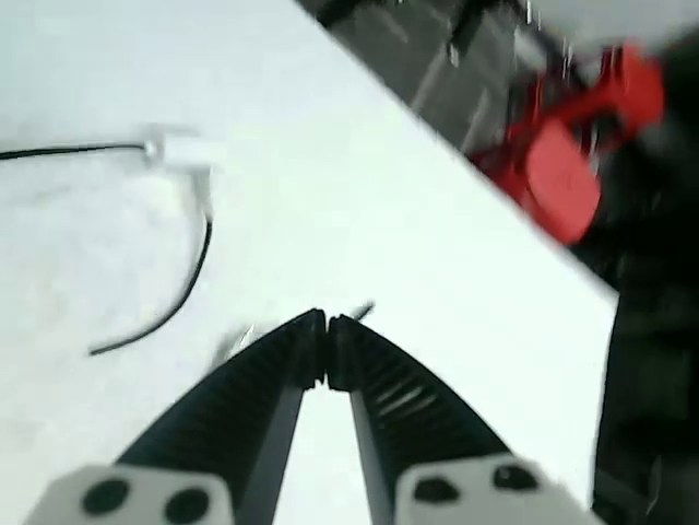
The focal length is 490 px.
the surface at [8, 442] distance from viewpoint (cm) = 27.4
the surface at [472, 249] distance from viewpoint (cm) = 53.7
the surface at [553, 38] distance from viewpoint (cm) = 212.8
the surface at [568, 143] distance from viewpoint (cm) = 136.8
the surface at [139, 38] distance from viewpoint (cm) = 37.6
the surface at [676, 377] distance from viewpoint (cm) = 166.7
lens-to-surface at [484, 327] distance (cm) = 51.6
